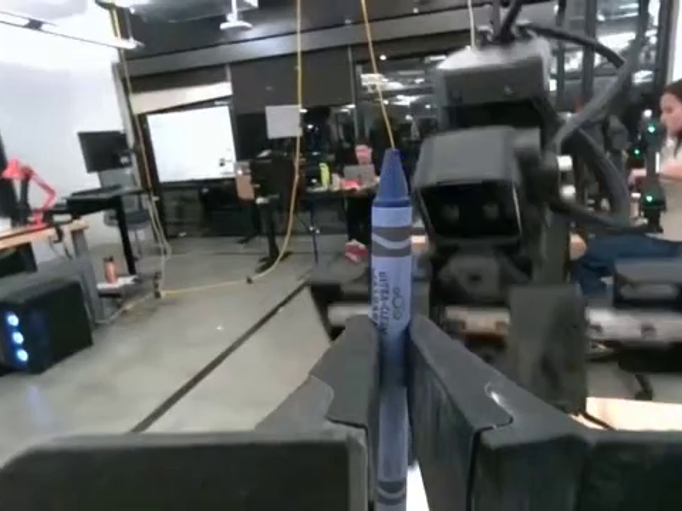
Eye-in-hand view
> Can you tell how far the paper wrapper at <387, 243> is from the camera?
~0.09 meters.
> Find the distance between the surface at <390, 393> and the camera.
~0.10 meters.
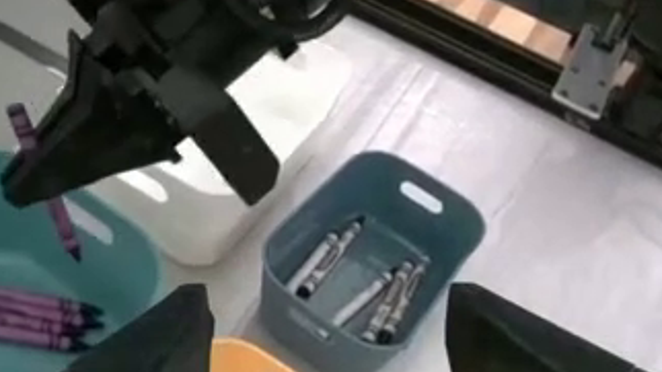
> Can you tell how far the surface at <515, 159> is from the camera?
~0.64 meters.
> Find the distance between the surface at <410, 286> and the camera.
~0.48 meters.
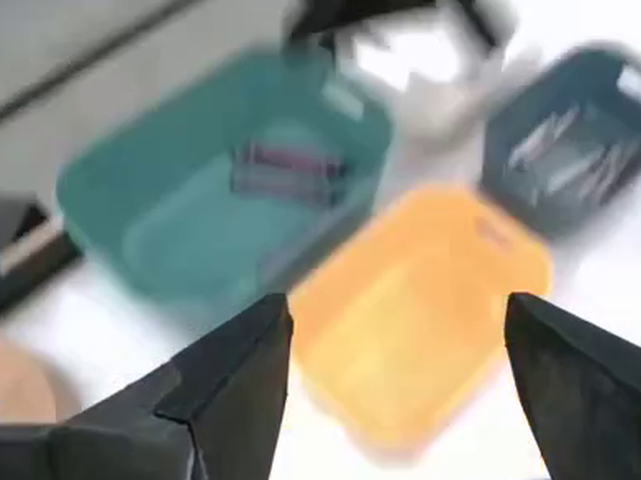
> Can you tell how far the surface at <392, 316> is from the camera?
~0.36 meters.
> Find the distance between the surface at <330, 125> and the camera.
~0.42 meters.
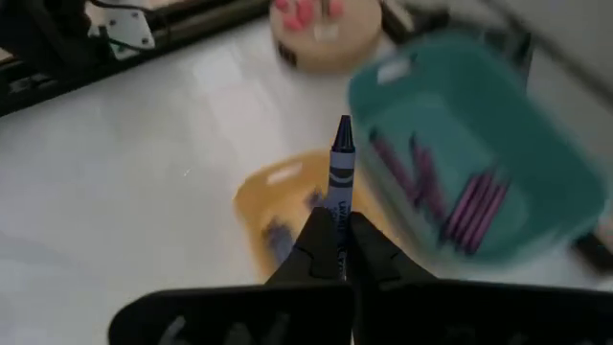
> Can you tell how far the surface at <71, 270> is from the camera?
~0.29 meters.
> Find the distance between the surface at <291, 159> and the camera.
~0.28 meters.
